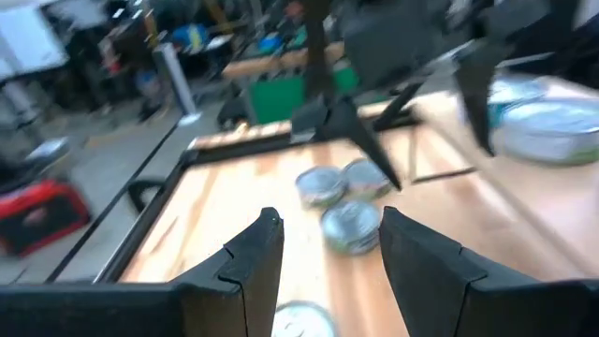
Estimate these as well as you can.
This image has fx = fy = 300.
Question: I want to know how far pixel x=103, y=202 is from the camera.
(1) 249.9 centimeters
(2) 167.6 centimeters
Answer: 1

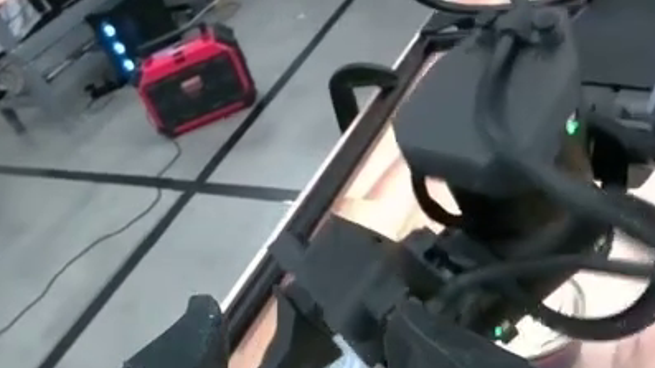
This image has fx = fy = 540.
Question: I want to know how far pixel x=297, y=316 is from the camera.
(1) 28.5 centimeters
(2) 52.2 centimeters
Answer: 1

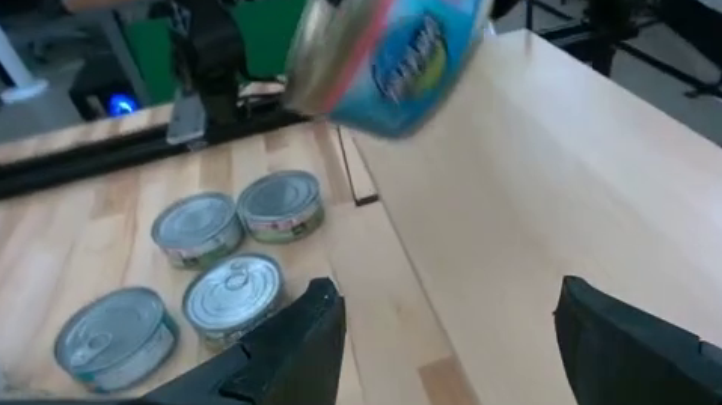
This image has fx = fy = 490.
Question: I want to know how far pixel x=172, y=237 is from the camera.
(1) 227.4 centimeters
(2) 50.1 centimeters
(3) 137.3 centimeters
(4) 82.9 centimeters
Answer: 2

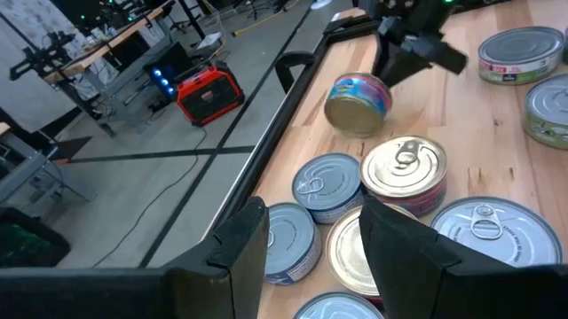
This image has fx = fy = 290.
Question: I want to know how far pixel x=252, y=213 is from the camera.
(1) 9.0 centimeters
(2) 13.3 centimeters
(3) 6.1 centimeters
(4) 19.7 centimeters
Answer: 1

